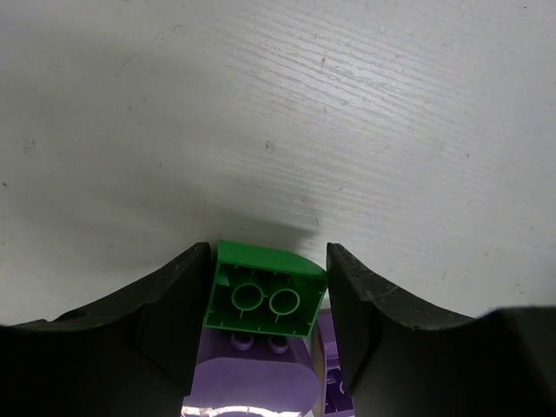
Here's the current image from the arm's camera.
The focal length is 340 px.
- What would you say the width of the green lego seen at x=267, y=290 is?
- From the image, the width of the green lego seen at x=267, y=290 is estimated at 0.045 metres.
- Kindly provide the distance between the purple lego seen at x=334, y=403 and the green lego seen at x=267, y=290.
- distance from the purple lego seen at x=334, y=403 to the green lego seen at x=267, y=290 is roughly 0.079 metres
- For my depth test, please say which of the green lego seen at x=267, y=290 and the purple lego seen at x=334, y=403 is the farther object.
- Of the green lego seen at x=267, y=290 and the purple lego seen at x=334, y=403, the one farther from the camera is the purple lego.
